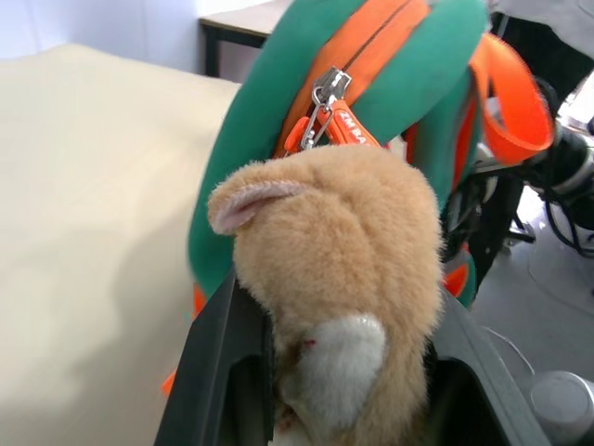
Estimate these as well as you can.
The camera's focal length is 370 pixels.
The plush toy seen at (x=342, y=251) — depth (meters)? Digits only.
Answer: 0.059
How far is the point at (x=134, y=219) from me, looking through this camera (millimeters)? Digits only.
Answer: 353
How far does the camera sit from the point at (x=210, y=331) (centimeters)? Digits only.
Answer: 6.6
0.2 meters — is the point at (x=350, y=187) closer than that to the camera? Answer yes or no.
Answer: Yes.
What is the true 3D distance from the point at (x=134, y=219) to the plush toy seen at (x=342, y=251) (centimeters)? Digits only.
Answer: 33.7
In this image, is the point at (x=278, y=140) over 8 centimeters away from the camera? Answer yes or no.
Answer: Yes.
